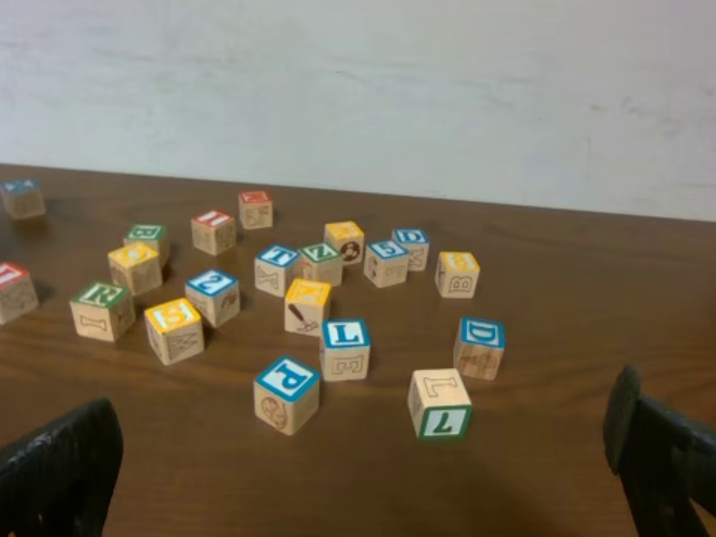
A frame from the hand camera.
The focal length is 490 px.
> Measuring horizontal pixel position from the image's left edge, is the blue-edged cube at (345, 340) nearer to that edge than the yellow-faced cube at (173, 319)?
no
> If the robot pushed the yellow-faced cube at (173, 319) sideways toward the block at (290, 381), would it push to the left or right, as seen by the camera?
right
